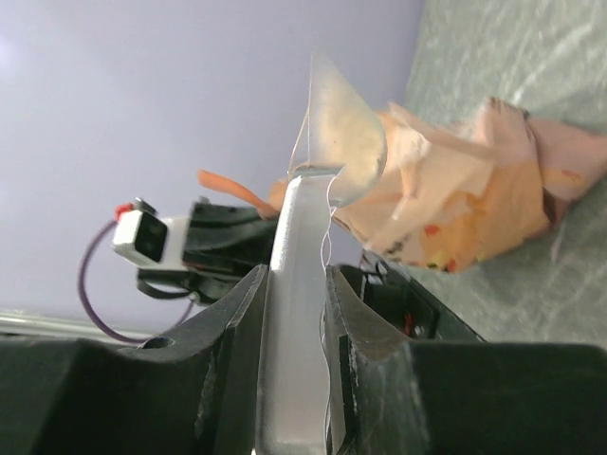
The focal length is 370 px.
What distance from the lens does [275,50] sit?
78.0 cm

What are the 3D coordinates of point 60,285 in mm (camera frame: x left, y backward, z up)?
(547, -806, -132)

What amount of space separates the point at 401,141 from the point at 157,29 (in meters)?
0.688

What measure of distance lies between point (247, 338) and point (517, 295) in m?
0.345

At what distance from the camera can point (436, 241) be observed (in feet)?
1.056

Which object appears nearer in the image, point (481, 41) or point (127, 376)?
point (127, 376)

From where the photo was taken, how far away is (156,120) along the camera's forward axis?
30.56 inches

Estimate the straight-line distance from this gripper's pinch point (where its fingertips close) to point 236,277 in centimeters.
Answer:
24.1

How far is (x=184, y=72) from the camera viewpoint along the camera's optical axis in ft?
2.519

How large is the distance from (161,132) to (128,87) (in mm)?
109

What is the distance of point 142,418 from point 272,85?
813 mm

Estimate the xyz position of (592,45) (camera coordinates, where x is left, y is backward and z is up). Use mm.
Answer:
(-241, -316, 155)

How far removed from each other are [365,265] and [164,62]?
2.017 feet

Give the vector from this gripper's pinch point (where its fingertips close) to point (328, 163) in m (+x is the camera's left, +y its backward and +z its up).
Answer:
(-0.014, -0.024, 0.047)

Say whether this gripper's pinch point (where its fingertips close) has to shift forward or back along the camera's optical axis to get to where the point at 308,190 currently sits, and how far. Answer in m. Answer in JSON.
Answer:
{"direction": "forward", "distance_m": 0.019}

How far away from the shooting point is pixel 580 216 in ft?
0.984

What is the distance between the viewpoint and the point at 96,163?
0.776m

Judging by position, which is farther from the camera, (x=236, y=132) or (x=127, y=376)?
(x=236, y=132)

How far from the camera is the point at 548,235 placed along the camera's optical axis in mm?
330

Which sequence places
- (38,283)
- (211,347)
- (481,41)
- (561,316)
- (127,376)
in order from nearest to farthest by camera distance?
(127,376) → (211,347) → (561,316) → (481,41) → (38,283)

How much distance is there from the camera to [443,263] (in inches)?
13.54

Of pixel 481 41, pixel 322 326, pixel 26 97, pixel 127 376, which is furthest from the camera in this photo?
pixel 26 97

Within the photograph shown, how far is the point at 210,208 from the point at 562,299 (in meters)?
0.324

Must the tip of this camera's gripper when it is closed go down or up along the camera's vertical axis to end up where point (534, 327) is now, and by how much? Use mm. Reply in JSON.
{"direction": "down", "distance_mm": 73}

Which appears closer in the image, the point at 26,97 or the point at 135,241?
the point at 135,241

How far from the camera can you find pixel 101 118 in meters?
0.764

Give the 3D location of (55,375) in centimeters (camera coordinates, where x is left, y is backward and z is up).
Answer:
(2.2, -3.2, -1.3)
